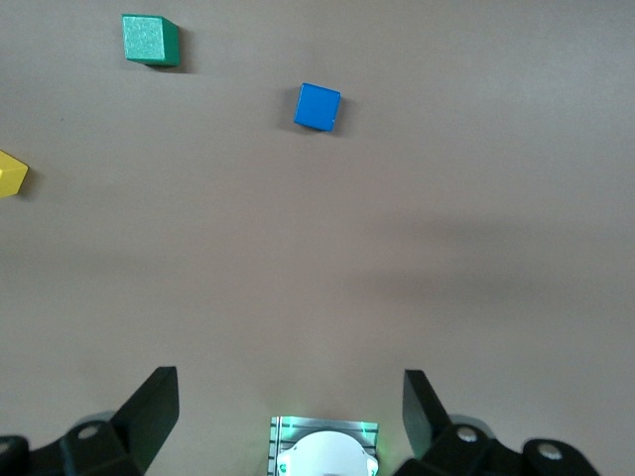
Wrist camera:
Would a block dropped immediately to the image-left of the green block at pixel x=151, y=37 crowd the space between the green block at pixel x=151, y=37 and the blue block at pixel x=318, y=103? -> no
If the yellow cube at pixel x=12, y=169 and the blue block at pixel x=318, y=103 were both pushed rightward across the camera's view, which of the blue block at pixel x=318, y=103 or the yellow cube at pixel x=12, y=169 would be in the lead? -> the blue block
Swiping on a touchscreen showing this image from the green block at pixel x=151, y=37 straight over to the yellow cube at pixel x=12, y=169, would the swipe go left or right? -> left
